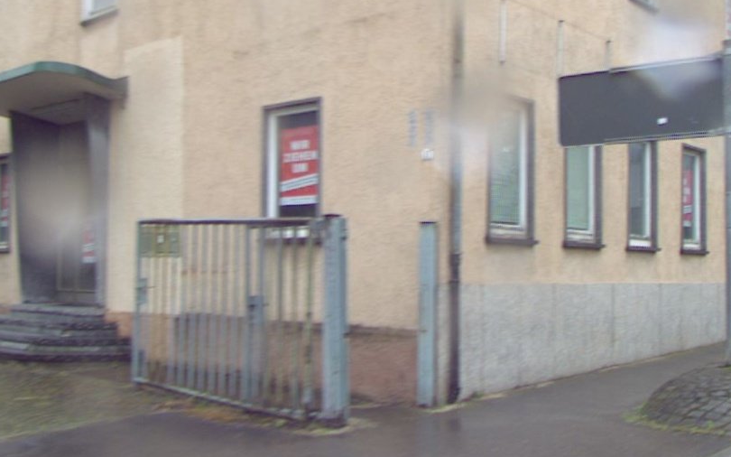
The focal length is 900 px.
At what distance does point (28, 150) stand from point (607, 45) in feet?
28.1

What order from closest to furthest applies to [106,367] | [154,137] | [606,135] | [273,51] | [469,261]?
[469,261] → [606,135] → [273,51] → [106,367] → [154,137]

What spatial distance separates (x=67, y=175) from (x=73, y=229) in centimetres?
96

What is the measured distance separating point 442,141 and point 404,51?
102 centimetres

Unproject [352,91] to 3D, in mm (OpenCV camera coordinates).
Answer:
(-143, -1387, 9506)

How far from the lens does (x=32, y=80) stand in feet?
39.0

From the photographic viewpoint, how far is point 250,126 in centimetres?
1050

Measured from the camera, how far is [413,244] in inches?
351

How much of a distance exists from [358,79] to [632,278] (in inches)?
183

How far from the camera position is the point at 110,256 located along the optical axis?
12.2 metres

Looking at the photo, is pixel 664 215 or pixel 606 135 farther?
pixel 664 215

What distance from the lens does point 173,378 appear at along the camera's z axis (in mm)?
9083

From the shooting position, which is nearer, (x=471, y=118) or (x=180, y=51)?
(x=471, y=118)

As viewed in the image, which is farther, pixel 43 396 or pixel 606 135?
pixel 606 135

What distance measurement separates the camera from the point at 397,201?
9.06 metres

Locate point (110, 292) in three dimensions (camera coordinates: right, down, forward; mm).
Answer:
(-3539, 855, 12187)

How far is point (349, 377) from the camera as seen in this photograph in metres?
7.65

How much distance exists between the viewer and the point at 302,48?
9.96 metres

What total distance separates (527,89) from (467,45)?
1230 millimetres

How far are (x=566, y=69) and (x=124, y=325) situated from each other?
6.37m

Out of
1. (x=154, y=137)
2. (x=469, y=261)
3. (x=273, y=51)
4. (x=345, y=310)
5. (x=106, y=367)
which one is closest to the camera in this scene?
(x=345, y=310)

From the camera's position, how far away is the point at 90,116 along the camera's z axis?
1205 centimetres

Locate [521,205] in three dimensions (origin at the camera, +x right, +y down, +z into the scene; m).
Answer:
(1.69, -0.24, 9.94)
